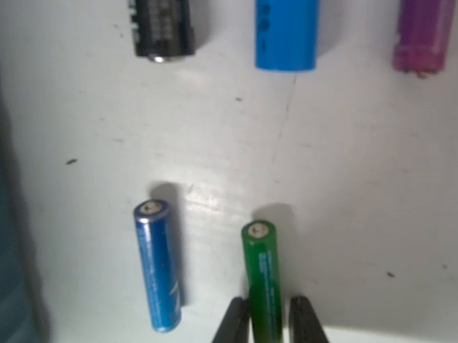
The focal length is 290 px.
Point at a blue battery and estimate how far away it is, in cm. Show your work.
Location: (158, 264)
Edge pixels: (150, 199), (170, 331)
Apparent size = √((170 − 150)² + (331 − 199)²) = 134 px
Actual size ≈ 4.4 cm
Depth = focal length × actual size / apparent size = 290 × 4.4 / 134 = 9.5 cm
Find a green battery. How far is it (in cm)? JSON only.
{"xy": [262, 272], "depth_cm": 8.3}
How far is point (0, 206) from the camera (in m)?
0.093
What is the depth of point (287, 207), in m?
0.084
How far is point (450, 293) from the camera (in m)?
0.084
